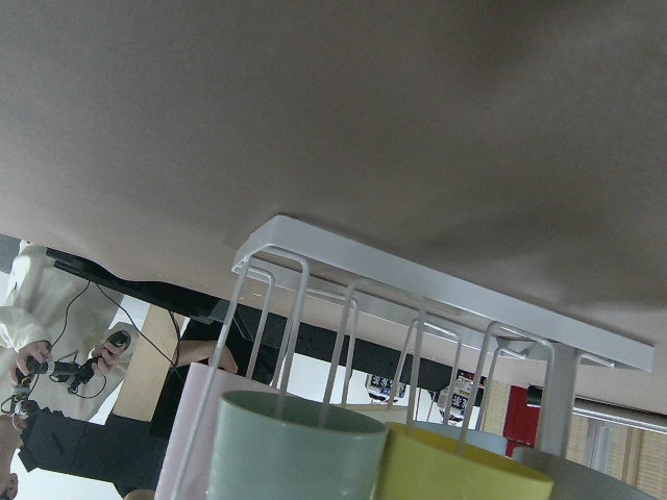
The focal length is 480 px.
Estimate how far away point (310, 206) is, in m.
0.194
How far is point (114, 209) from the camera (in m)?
0.298
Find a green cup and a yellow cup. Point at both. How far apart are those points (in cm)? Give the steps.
Green cup: pixel (267, 457), depth ≈ 18.0 cm
Yellow cup: pixel (422, 466), depth ≈ 19.5 cm
Gap across the image ≈ 6.1 cm
Depth gap = 19.5 − 18.0 = 1.5 cm
Straight-line distance = √(gap across the image² + depth gap²) = √(6.1² + 1.5²) = 6.3 cm
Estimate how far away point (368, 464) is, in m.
0.193
